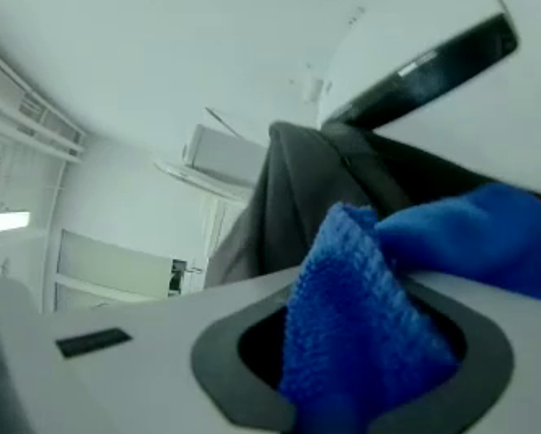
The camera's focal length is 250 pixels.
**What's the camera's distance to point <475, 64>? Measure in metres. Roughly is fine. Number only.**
0.14

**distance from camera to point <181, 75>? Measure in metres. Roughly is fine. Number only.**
1.02

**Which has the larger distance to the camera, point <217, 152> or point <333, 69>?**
point <217, 152>

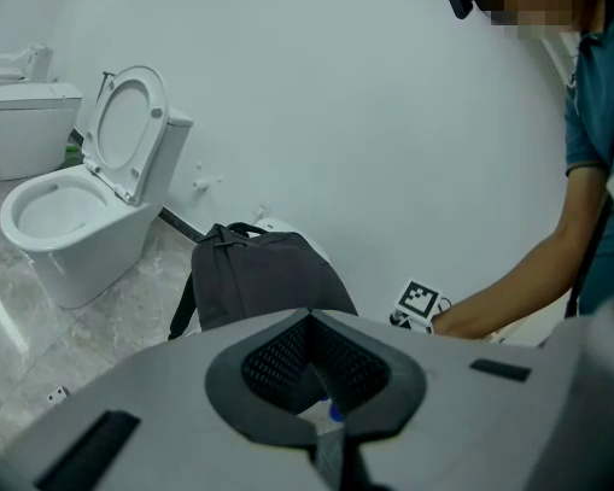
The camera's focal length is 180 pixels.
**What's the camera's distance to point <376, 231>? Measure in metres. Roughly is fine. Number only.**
0.95

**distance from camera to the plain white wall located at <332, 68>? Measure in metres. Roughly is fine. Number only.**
0.58

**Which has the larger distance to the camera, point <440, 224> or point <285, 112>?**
point <440, 224>

